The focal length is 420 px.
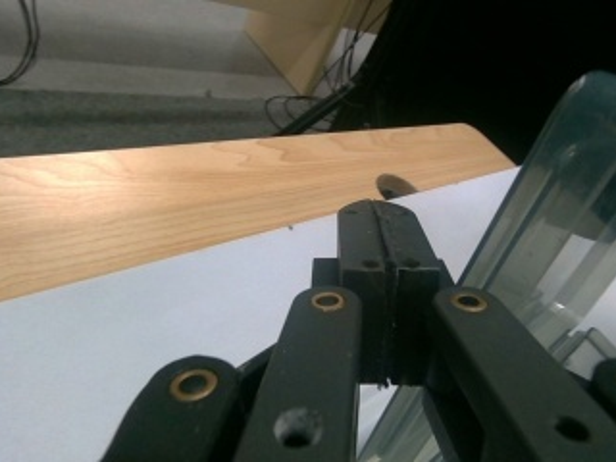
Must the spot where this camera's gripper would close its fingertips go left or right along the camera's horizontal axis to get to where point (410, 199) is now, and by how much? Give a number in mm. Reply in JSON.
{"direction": "right", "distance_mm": 66}

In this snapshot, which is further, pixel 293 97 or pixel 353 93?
pixel 293 97

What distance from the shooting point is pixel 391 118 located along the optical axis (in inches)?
54.20

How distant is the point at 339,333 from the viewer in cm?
6.6

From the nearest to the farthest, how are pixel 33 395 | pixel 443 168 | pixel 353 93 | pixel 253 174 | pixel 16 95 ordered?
pixel 33 395
pixel 253 174
pixel 443 168
pixel 16 95
pixel 353 93

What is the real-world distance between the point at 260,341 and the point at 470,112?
1084mm

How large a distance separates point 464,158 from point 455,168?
3.6 centimetres

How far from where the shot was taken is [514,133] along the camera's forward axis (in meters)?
0.993

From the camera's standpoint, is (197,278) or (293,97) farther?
(293,97)

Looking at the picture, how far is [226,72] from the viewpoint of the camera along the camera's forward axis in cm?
170.3

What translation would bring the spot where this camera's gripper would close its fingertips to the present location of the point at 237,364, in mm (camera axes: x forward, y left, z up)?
(71, 46, -52)

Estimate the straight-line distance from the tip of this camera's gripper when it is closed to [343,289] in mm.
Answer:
35

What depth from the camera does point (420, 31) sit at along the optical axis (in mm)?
1226

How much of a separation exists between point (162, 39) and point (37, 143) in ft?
2.606

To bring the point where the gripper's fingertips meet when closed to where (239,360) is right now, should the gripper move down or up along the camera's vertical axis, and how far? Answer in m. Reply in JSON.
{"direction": "down", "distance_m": 0.051}

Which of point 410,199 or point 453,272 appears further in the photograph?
point 410,199

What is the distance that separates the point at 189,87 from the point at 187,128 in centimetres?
24.7

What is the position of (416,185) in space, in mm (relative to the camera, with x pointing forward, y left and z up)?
(390, -103, 43)

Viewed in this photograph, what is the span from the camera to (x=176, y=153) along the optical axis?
28.8 centimetres

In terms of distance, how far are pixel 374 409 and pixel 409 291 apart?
0.130 m

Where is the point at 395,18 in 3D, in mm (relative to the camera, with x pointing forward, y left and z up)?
(1265, -270, 655)

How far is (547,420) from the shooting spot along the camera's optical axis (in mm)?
47

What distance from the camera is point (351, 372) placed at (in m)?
0.057

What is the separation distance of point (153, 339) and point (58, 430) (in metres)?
0.044

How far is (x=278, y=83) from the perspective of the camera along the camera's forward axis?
1805 millimetres

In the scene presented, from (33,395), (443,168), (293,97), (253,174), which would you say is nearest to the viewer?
(33,395)

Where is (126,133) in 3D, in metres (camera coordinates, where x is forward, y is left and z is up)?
(1.256, 0.537, 0.288)
